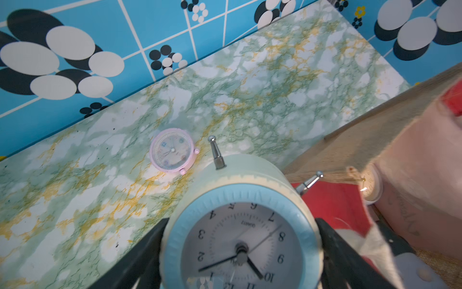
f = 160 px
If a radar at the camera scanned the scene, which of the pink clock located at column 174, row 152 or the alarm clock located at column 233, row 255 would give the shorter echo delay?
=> the alarm clock
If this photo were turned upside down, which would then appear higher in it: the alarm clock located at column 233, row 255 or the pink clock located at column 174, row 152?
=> the alarm clock
